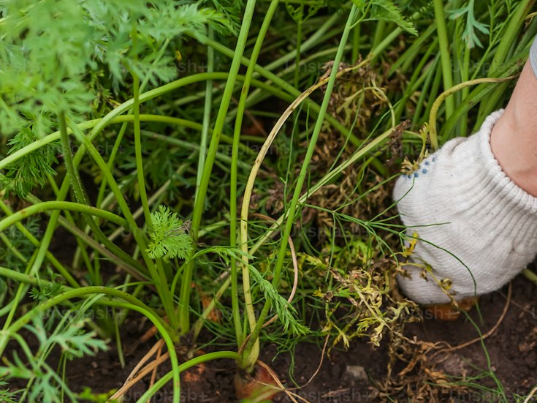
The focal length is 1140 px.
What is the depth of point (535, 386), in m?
0.71
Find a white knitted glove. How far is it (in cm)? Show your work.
Location: (470, 221)
Endpoints: (421, 302), (500, 109)
Apparent size = √((500 - 421)² + (302 - 109)²) = 209 px
Actual size ≈ 12.5 cm
Depth = focal length × actual size / apparent size = 1140 × 12.5 / 209 = 68.2 cm
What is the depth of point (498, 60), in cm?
68.3
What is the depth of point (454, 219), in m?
0.69
